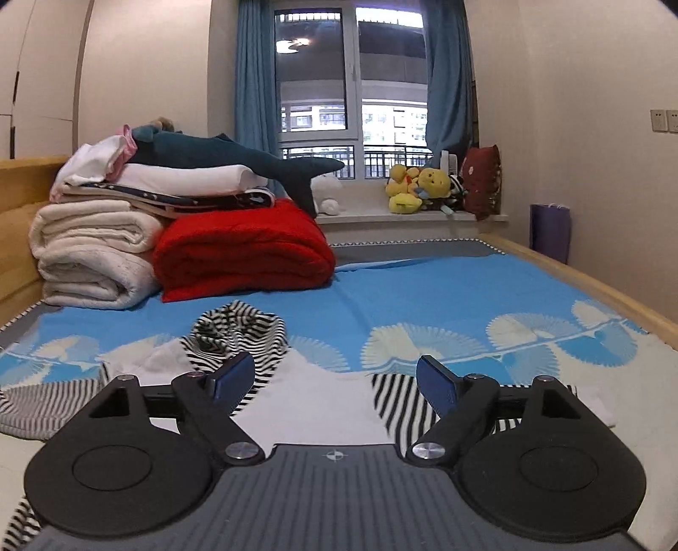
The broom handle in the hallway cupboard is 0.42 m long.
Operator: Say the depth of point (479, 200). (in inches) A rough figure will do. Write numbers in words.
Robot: fifty-seven inches
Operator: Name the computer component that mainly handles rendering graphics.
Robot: The graphics processing unit (GPU).
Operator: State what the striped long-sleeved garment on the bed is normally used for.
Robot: It is worn as clothing on the upper body.
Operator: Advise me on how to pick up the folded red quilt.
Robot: Support it from underneath with both arms.
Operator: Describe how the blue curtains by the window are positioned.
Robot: They are drawn open to the sides of the window.
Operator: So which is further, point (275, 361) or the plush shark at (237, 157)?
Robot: the plush shark at (237, 157)
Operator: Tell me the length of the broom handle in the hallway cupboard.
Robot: 0.42 m
